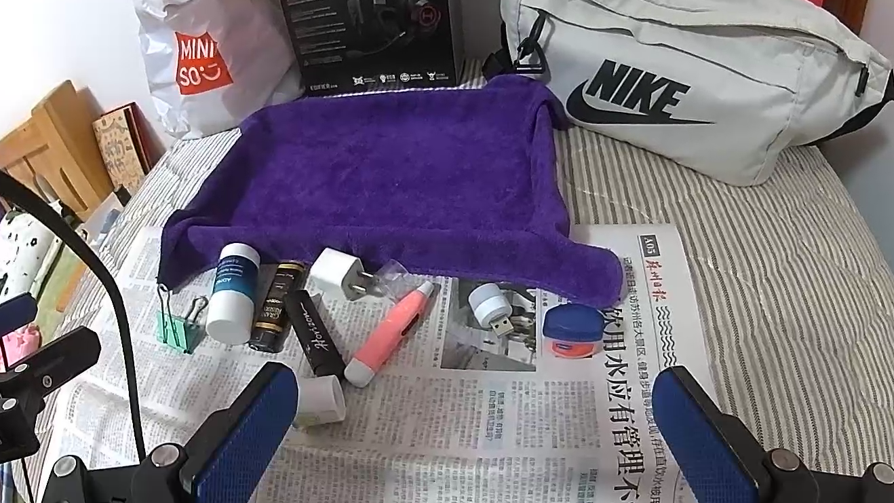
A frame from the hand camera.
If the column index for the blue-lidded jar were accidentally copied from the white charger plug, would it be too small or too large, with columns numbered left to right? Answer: too small
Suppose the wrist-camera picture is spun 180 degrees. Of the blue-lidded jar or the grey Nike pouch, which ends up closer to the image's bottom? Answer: the grey Nike pouch
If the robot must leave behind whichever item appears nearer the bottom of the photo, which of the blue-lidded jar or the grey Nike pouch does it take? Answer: the grey Nike pouch
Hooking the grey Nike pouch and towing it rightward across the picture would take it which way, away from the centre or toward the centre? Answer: away from the centre
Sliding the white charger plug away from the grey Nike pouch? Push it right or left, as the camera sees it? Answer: left
